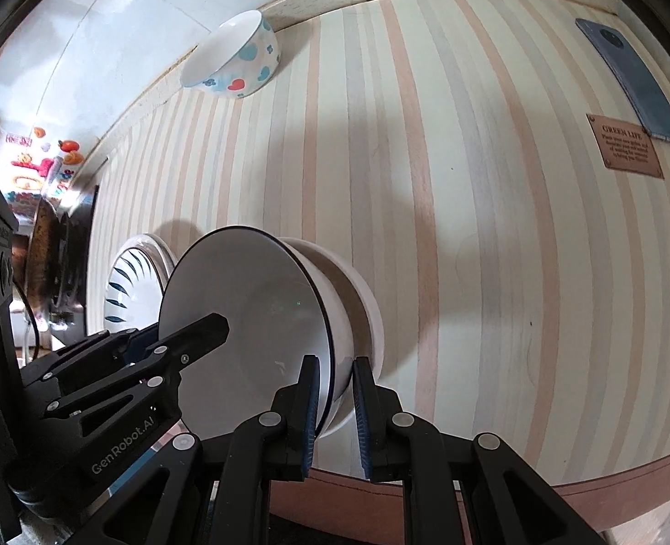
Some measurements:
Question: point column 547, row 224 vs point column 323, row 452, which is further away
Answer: point column 323, row 452

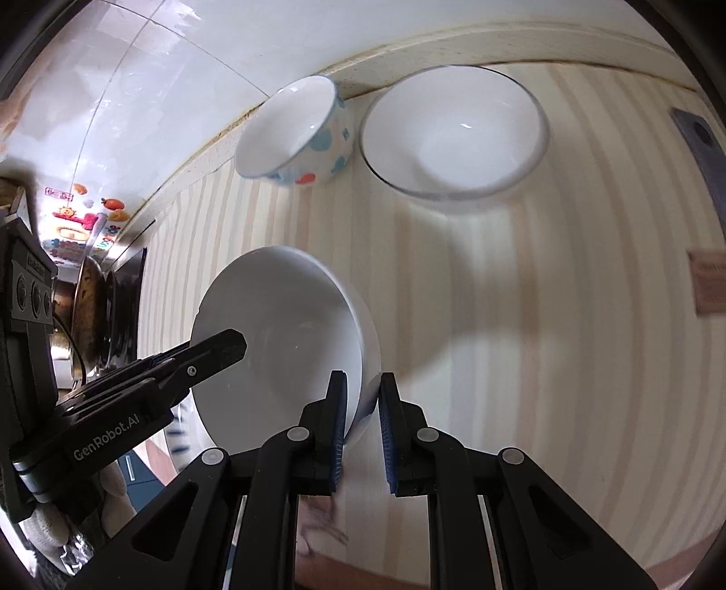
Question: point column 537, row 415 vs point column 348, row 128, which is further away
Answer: point column 348, row 128

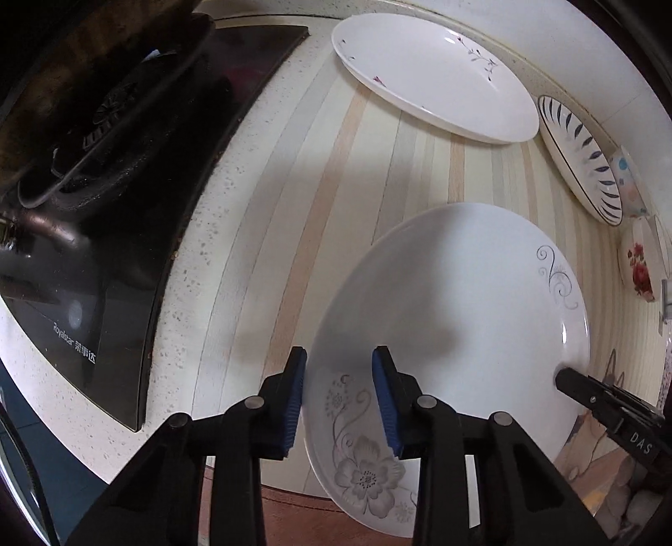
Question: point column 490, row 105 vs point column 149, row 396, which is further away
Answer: point column 490, row 105

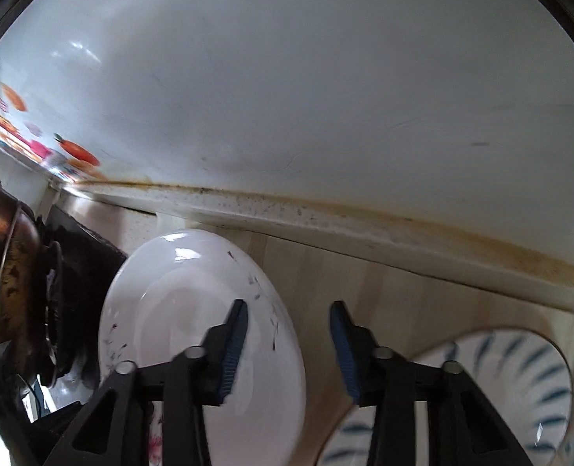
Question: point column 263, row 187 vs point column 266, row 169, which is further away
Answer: point column 263, row 187

